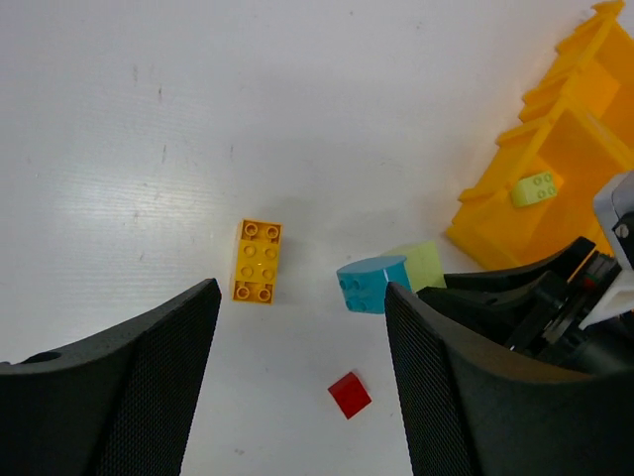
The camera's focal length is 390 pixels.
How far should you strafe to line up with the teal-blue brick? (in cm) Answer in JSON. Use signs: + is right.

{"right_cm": 4.0}

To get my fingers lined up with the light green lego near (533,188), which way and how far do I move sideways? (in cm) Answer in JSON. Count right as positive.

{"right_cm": 26.0}

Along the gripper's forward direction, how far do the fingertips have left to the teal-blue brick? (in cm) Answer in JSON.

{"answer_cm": 7.6}

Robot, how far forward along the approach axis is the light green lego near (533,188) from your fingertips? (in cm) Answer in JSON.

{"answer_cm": 25.8}

